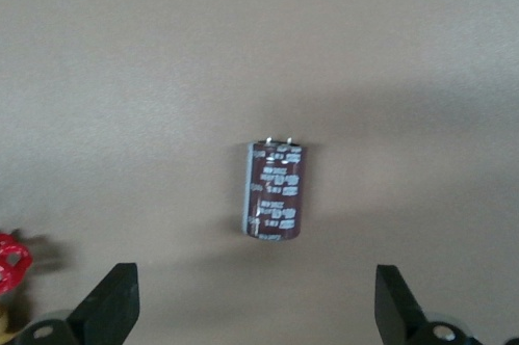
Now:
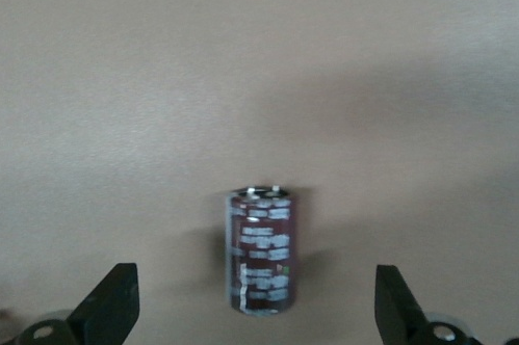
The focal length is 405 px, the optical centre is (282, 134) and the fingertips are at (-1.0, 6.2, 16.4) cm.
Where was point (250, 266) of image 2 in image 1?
[266, 198]
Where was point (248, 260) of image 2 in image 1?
[264, 194]
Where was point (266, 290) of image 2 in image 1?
[278, 219]
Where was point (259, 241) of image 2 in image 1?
[275, 179]
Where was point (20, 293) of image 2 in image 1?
[58, 221]
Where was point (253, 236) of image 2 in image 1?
[270, 174]
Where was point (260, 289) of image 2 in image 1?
[273, 218]
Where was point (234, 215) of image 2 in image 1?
[255, 158]
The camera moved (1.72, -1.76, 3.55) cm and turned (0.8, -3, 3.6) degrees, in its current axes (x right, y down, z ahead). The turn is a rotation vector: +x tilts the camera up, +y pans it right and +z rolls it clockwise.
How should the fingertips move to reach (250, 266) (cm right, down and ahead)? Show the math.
Match in image 1: (266, 198)
Lens distortion: small
With the camera's turn undone = (266, 198) rotated by (-0.8, 3, -3.6) degrees = (291, 204)
Parallax in y = 204 - 266 = -62 px
Pixels from centre = 204 - 134 = 70 px
Depth = (focal length × move down - pixels from centre × move ahead) / parallax = (405 × (-1.76) - 70 × 3.55) / (-62) = (-712.8 - 248.5) / (-62) = -961.3 / (-62) = 15.5 cm
Right of the camera = (x - centre x) × depth / focal length = (250 - 282) × 15.5 / 405 = -1.2 cm
Down from the camera = (y - centre y) × depth / focal length = (266 - 134) × 15.5 / 405 = 5.1 cm
From the fingertips = (right, down, depth) - fingertips = (-1.2, 5.1, 15.5) - (-1.0, 6.2, 16.4) = (-0.2, -1.1, -0.9) cm
Would the fingertips close on that exact spot? maybe
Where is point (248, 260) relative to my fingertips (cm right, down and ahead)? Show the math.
Match in image 1: (264, 194)
Lens distortion: small
With the camera's turn undone = (264, 194) rotated by (-0.8, 3, -3.6) degrees = (289, 200)
Parallax in y = 200 - 260 = -60 px
Pixels from centre = 200 - 134 = 66 px
Depth = (focal length × move down - pixels from centre × move ahead) / parallax = (405 × (-1.76) - 66 × 3.55) / (-60) = (-712.8 - 234.3) / (-60) = -947.1 / (-60) = 15.8 cm
Right of the camera = (x - centre x) × depth / focal length = (248 - 282) × 15.8 / 405 = -1.3 cm
Down from the camera = (y - centre y) × depth / focal length = (260 - 134) × 15.8 / 405 = 4.9 cm
From the fingertips = (right, down, depth) - fingertips = (-1.3, 4.9, 15.8) - (-1.0, 6.2, 16.4) = (-0.3, -1.3, -0.6) cm
Would the fingertips close on that exact spot? maybe
